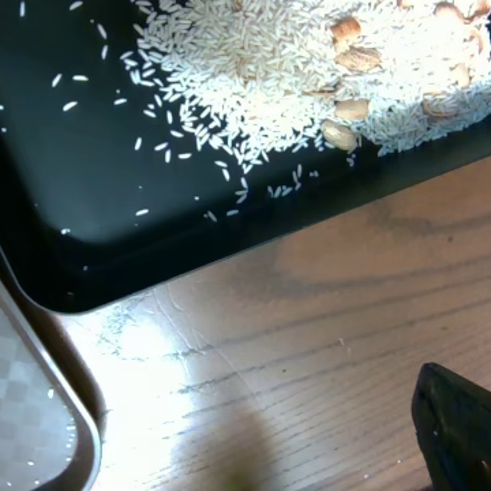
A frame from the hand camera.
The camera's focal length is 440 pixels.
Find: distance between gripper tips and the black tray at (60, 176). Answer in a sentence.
The distance separating the black tray from the fingertips is 6 inches.
